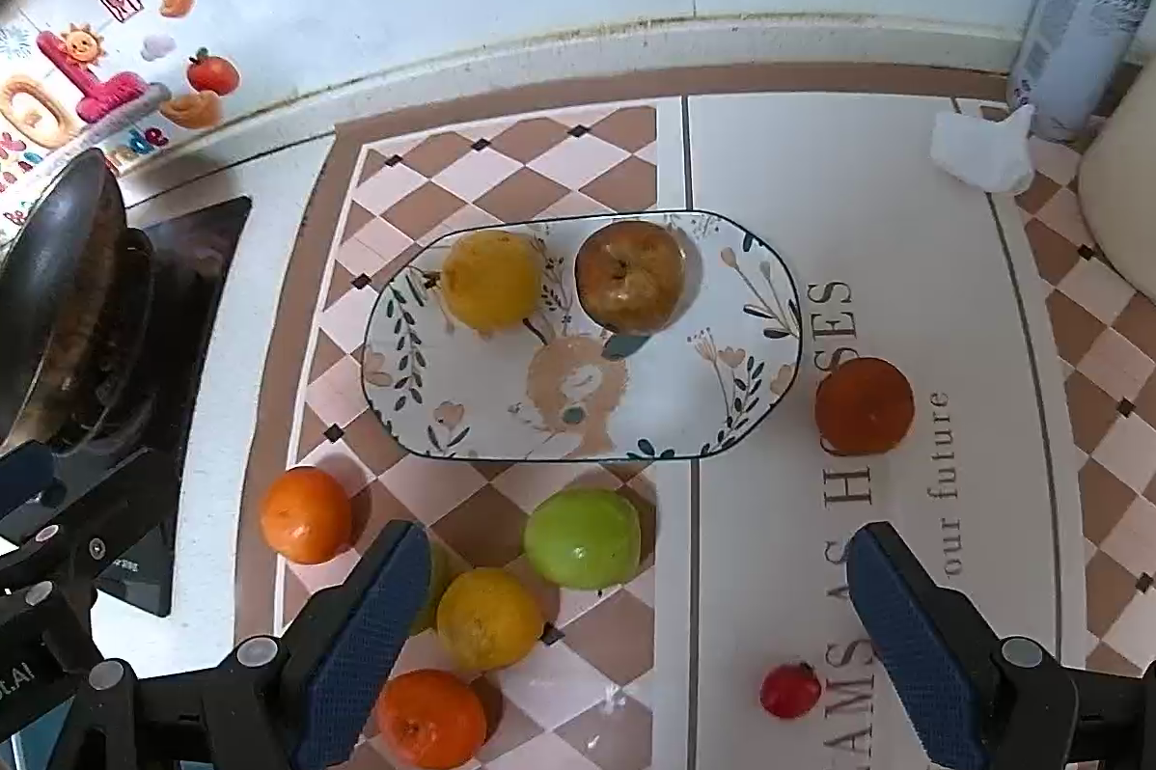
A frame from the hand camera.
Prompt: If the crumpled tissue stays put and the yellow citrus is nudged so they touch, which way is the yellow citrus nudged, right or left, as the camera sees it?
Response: Right

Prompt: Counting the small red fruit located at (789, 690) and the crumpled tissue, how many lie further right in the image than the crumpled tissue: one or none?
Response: None

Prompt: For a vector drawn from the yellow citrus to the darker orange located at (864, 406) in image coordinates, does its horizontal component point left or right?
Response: Right

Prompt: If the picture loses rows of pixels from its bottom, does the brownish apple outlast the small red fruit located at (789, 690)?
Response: Yes

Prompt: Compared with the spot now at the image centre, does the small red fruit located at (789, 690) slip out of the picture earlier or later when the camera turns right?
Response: Later

